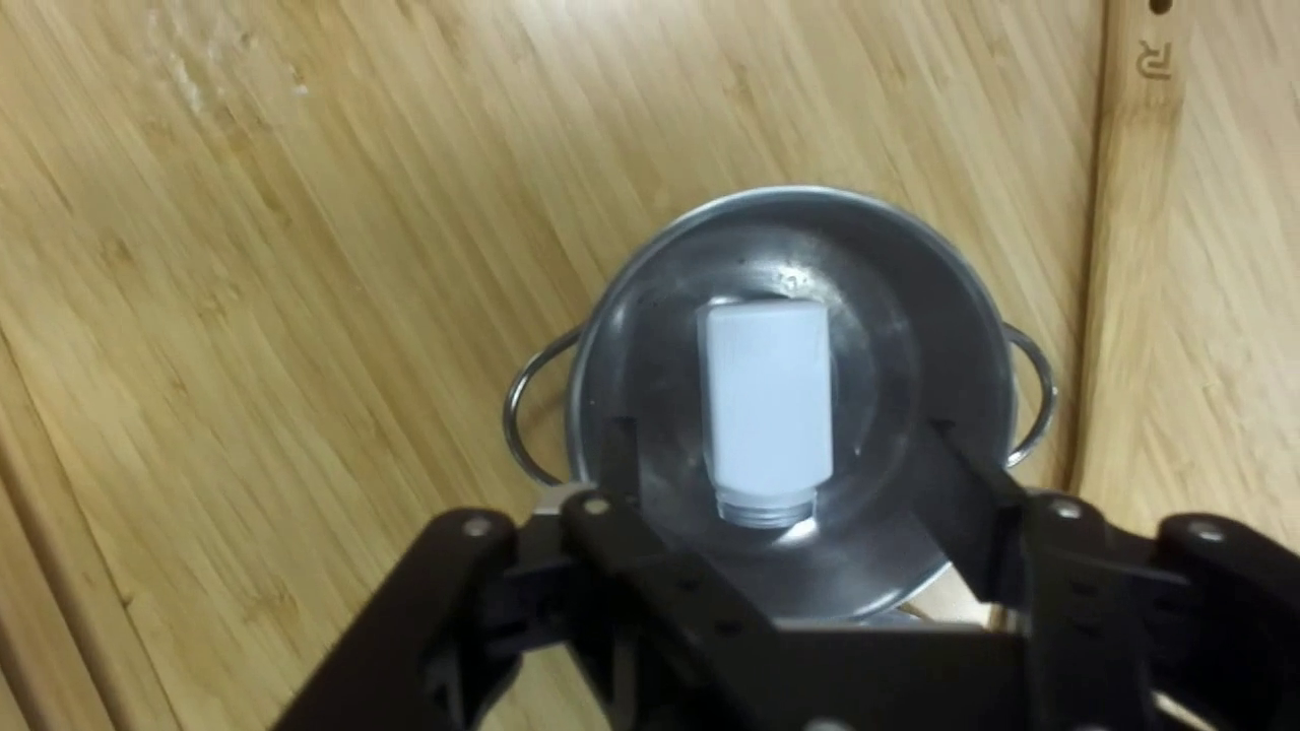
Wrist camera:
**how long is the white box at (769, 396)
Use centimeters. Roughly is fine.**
7 centimeters

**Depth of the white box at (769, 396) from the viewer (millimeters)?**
200 millimeters

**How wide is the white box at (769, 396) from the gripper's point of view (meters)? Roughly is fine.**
0.03 meters

